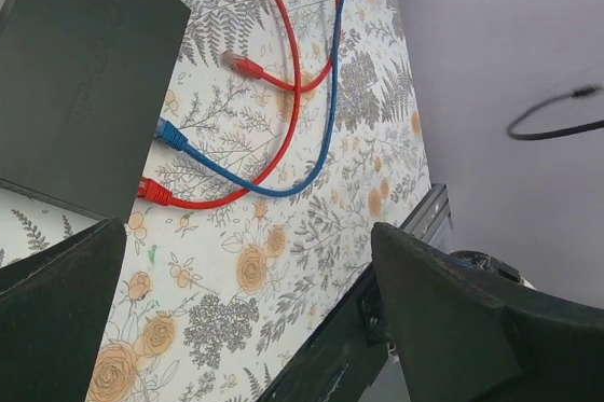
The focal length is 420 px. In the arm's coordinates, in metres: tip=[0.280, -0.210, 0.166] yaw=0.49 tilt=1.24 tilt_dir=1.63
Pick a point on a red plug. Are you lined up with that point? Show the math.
Red plug: pixel (241, 65)
Where the gripper would land, going straight down: (51, 235)
Offset right in the image ~ 0.140 m
Offset up in the image ~ 0.148 m
Image right, in the arm's axes = (cos(yaw), sin(yaw)) = (cos(0.49), sin(0.49)) = (0.882, 0.471)
Image up, in the arm's axes = (-sin(yaw), cos(yaw)) = (-0.471, 0.882)
Move = offset right * image right + offset up * image up = 0.140 * (0.882, 0.471) + 0.148 * (-0.471, 0.882) = (0.054, 0.196) m
Goal = tip + move = (0.280, -0.210) + (0.054, 0.196) = (0.334, -0.014) m
Length of the move = sqrt(0.054**2 + 0.196**2) = 0.203 m
Lined up (within 0.02 m)? 0.203 >= 0.02, so no
